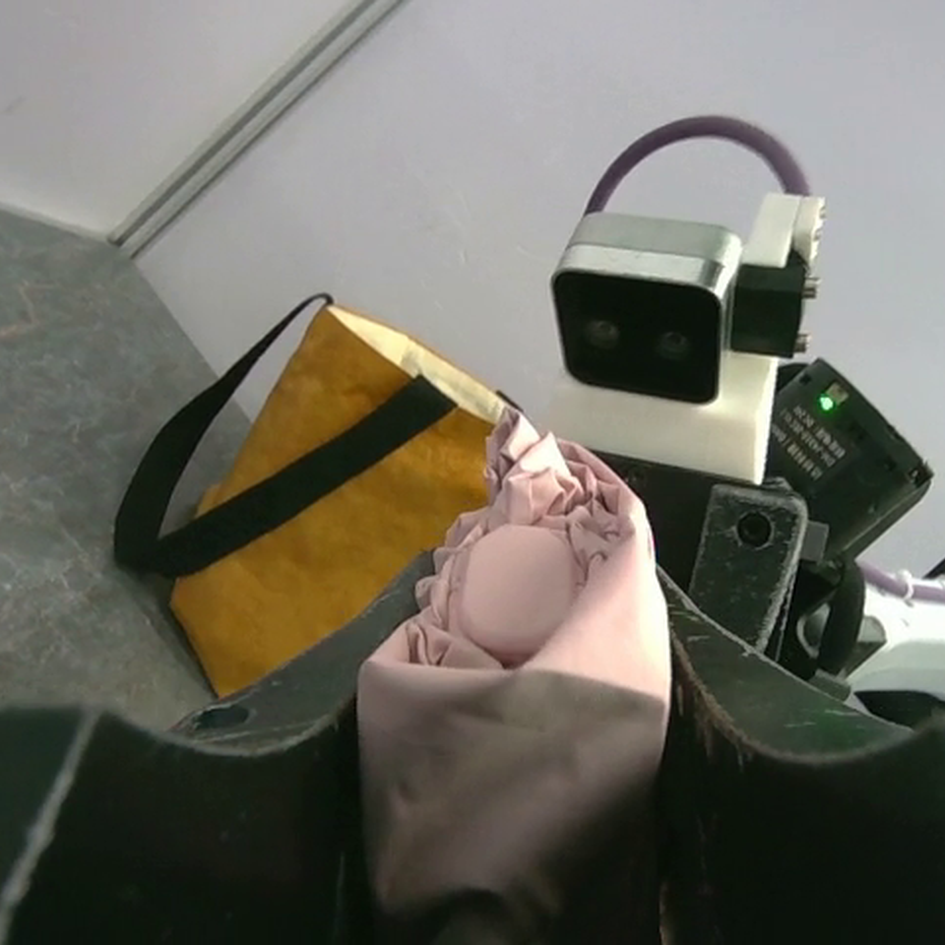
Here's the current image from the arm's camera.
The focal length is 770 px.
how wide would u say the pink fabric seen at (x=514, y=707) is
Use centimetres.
It measures about 3.5 cm.

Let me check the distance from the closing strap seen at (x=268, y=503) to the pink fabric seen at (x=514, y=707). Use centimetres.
That's roughly 45.3 cm.

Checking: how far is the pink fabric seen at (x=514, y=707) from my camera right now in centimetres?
Depth: 8.2 cm.

